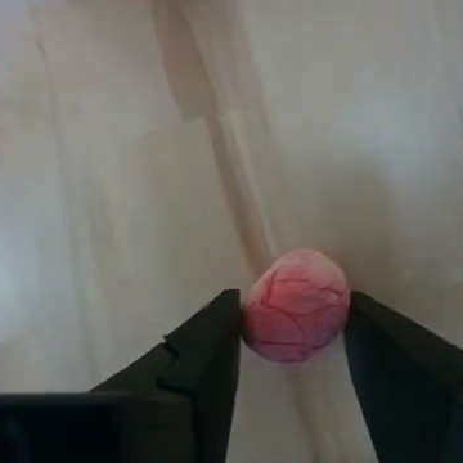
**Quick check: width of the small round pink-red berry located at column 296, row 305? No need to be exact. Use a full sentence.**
The span of the small round pink-red berry located at column 296, row 305 from edge to edge is 0.03 metres.

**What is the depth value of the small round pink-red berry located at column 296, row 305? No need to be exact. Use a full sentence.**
The distance between the lens and the small round pink-red berry located at column 296, row 305 is 0.10 metres.

